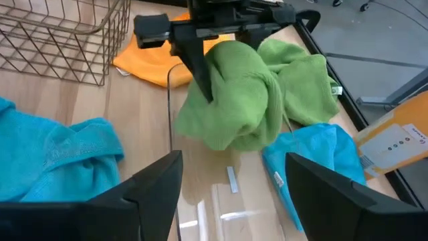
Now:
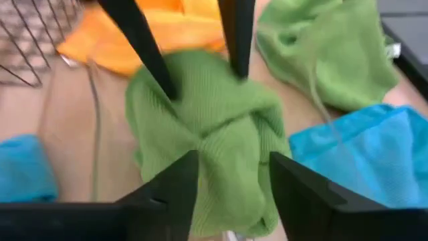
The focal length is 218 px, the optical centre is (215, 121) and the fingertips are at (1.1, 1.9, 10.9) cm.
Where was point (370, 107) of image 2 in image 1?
[317, 124]
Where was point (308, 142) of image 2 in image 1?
[278, 142]
